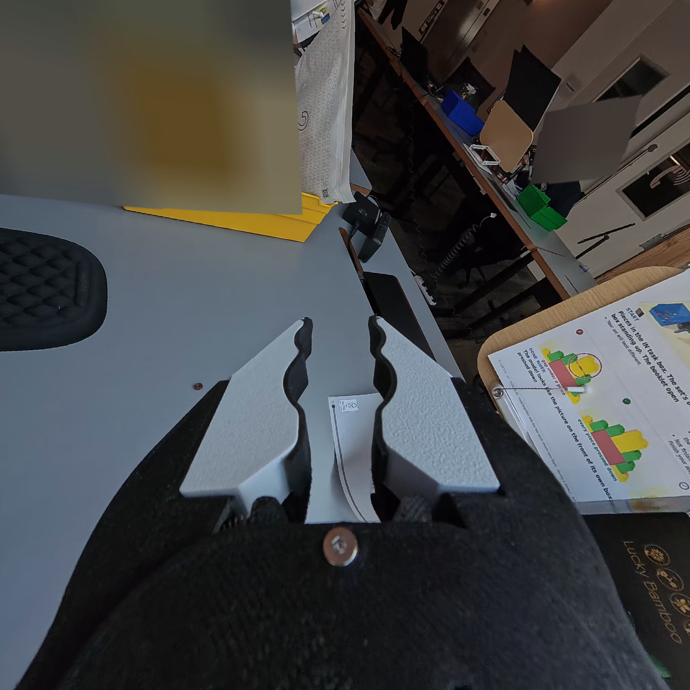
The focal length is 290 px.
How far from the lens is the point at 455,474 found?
66 mm

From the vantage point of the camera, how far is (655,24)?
304.3cm

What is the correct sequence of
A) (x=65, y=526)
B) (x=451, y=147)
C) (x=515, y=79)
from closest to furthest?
1. (x=65, y=526)
2. (x=515, y=79)
3. (x=451, y=147)

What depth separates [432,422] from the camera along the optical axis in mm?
78

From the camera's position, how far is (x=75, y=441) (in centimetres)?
24.7

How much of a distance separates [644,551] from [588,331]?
22.4 cm

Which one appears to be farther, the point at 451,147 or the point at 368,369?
the point at 451,147

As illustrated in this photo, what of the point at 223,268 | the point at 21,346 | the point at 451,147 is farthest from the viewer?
the point at 451,147

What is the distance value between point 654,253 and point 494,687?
9.098ft

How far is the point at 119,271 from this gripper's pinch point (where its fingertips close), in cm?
32.3

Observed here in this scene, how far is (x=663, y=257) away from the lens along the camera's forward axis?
184.3 cm

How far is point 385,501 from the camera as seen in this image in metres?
0.33

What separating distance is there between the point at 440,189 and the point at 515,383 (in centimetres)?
374.0

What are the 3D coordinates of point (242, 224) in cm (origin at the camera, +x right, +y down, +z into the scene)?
(-16.0, -18.7, 44.9)

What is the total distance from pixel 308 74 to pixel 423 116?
2021mm

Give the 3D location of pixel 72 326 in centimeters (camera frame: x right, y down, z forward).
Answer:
(-25.5, -1.7, 27.0)

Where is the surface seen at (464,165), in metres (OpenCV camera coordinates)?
(0.748, -1.120, 1.807)

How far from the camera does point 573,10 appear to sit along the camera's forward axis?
3.60 meters

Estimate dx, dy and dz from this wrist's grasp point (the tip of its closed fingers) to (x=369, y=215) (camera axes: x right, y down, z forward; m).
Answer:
(0.056, -0.278, 0.499)

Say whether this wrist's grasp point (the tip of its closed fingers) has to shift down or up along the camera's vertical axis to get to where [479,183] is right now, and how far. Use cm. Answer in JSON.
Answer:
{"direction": "up", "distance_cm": 88.4}

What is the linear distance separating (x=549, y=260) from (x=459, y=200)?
266.2cm

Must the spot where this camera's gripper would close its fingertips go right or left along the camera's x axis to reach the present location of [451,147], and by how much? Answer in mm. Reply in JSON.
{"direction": "right", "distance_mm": 687}

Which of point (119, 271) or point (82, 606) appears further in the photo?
point (119, 271)

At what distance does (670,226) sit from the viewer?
303.4cm

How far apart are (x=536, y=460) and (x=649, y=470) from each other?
14.41 inches

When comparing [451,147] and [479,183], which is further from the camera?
[451,147]

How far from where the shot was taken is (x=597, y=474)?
318mm
